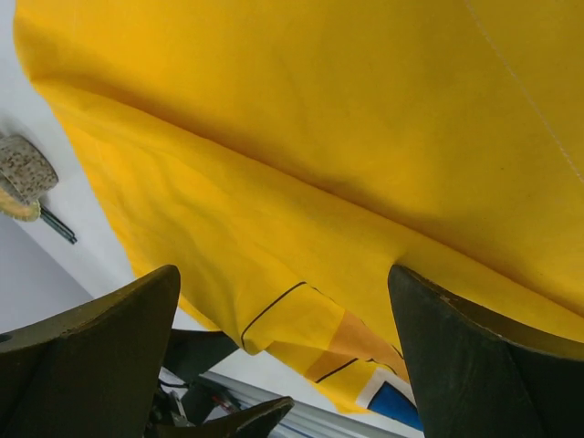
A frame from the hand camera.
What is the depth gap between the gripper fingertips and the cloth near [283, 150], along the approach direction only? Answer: 5.3 centimetres
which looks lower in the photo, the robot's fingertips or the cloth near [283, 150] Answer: the robot's fingertips
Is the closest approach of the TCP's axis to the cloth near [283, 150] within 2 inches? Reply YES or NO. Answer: YES
